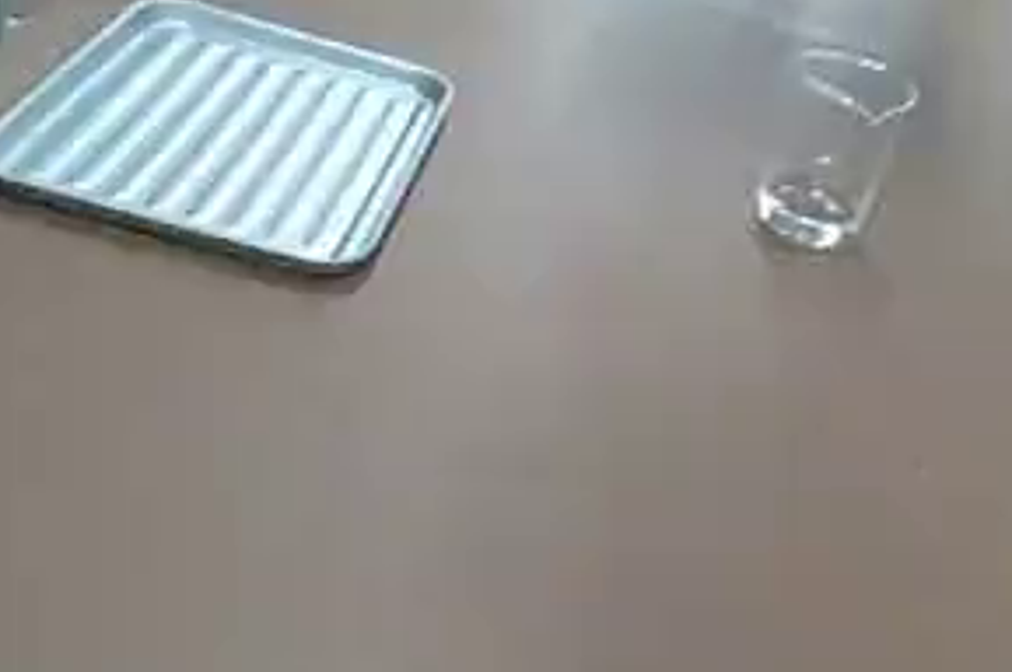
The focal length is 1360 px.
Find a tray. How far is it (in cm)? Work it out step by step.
Location: (208, 124)
Endpoints: (44, 80), (407, 184)
Size in the image = √((407 - 44)² + (184 - 80)²) = 378 px
Actual size ≈ 19.9 cm
Distance = focal length × actual size / size in the image = 1360 × 19.9 / 378 = 71.6 cm
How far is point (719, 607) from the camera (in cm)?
56.9
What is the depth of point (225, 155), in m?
0.728
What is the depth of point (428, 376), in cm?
63.6
